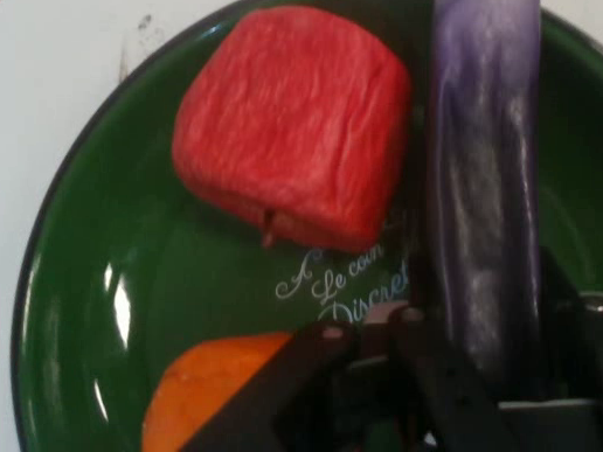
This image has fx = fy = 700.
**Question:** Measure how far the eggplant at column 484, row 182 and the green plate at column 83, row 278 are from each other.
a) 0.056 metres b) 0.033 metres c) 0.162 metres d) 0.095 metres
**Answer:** c) 0.162 metres

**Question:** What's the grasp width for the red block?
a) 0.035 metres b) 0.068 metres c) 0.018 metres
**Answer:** b) 0.068 metres

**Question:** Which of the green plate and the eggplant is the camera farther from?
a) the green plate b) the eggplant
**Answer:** a) the green plate

